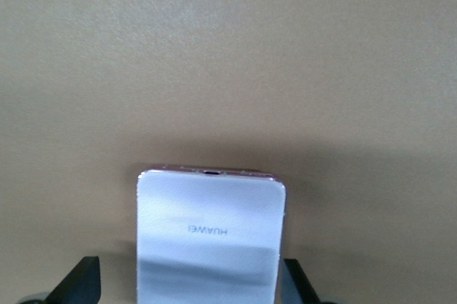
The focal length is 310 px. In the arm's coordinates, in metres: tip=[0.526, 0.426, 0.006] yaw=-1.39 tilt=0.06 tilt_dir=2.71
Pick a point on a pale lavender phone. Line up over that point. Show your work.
Pale lavender phone: pixel (210, 248)
Spot straight below the gripper: (193, 266)
Gap right in the picture ≈ 0.010 m
Gap up in the picture ≈ 0.014 m
Picture right, in the arm's axes = (cos(yaw), sin(yaw)) = (cos(-1.39), sin(-1.39)) = (0.180, -0.984)
Picture up, in the arm's axes = (-sin(yaw), cos(yaw)) = (0.984, 0.180)
Move = gap right × picture right + gap up × picture up = 0.010 × (0.180, -0.984) + 0.014 × (0.984, 0.180) = (0.016, -0.007) m
Target = tip + move = (0.526, 0.426) + (0.016, -0.007) = (0.542, 0.419) m
Length of the move = √(0.016² + (-0.007)²) = 0.017 m
Lined up before moving (within 0.02 m)? 0.017 < 0.02, so yes
